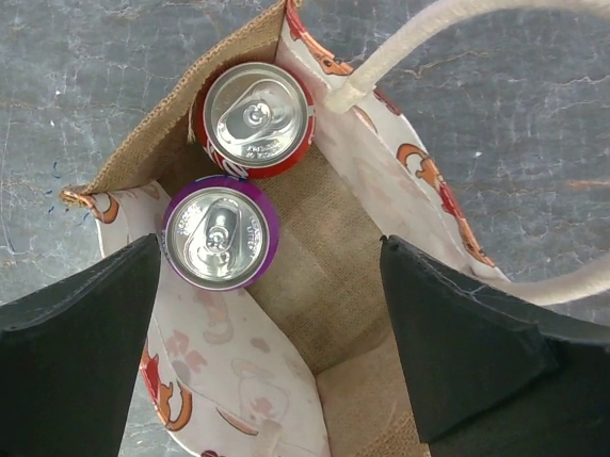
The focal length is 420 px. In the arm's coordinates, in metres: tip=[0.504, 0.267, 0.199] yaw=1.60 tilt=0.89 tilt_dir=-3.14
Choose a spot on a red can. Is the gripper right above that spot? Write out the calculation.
Red can: pixel (255, 119)
Where the gripper would land: (265, 235)
Offset right in the picture ≈ -0.005 m
Offset up in the picture ≈ 0.059 m
Picture right, in the arm's axes = (cos(yaw), sin(yaw)) = (cos(1.60), sin(1.60)) = (-0.029, 1.000)
Picture up, in the arm's axes = (-sin(yaw), cos(yaw)) = (-1.000, -0.029)
Move = offset right × picture right + offset up × picture up = -0.005 × (-0.029, 1.000) + 0.059 × (-1.000, -0.029) = (-0.059, -0.007) m
Goal = tip + move = (0.504, 0.267) + (-0.059, -0.007) = (0.445, 0.260) m
Length of the move = √((-0.059)² + (-0.007)²) = 0.059 m
Lined up (within 0.02 m)? 0.059 ≥ 0.02, so no
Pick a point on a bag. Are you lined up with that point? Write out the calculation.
Bag: pixel (338, 266)
Where the gripper would land: (265, 235)
Offset right in the picture ≈ 0.061 m
Offset up in the picture ≈ -0.034 m
Picture right, in the arm's axes = (cos(yaw), sin(yaw)) = (cos(1.60), sin(1.60)) = (-0.029, 1.000)
Picture up, in the arm's axes = (-sin(yaw), cos(yaw)) = (-1.000, -0.029)
Move = offset right × picture right + offset up × picture up = 0.061 × (-0.029, 1.000) + (-0.034) × (-1.000, -0.029) = (0.032, 0.062) m
Goal = tip + move = (0.504, 0.267) + (0.032, 0.062) = (0.536, 0.329) m
Length of the move = √(0.032² + 0.062²) = 0.070 m
Lined up (within 0.02 m)? 0.070 ≥ 0.02, so no
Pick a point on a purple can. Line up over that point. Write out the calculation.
Purple can: pixel (219, 234)
Where the gripper would land: (265, 235)
Offset right in the picture ≈ -0.024 m
Offset up in the picture ≈ 0.001 m
Picture right, in the arm's axes = (cos(yaw), sin(yaw)) = (cos(1.60), sin(1.60)) = (-0.029, 1.000)
Picture up, in the arm's axes = (-sin(yaw), cos(yaw)) = (-1.000, -0.029)
Move = offset right × picture right + offset up × picture up = -0.024 × (-0.029, 1.000) + 0.001 × (-1.000, -0.029) = (0.000, -0.024) m
Goal = tip + move = (0.504, 0.267) + (0.000, -0.024) = (0.504, 0.243) m
Length of the move = √(0.000² + (-0.024)²) = 0.024 m
Lined up to begin with (within 0.02 m)? 0.024 ≥ 0.02, so no
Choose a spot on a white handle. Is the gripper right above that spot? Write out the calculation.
White handle: pixel (434, 26)
Where the gripper would land: (265, 235)
Offset right in the picture ≈ 0.054 m
Offset up in the picture ≈ 0.075 m
Picture right, in the arm's axes = (cos(yaw), sin(yaw)) = (cos(1.60), sin(1.60)) = (-0.029, 1.000)
Picture up, in the arm's axes = (-sin(yaw), cos(yaw)) = (-1.000, -0.029)
Move = offset right × picture right + offset up × picture up = 0.054 × (-0.029, 1.000) + 0.075 × (-1.000, -0.029) = (-0.077, 0.052) m
Goal = tip + move = (0.504, 0.267) + (-0.077, 0.052) = (0.427, 0.319) m
Length of the move = √((-0.077)² + 0.052²) = 0.093 m
Lined up (within 0.02 m)? 0.093 ≥ 0.02, so no
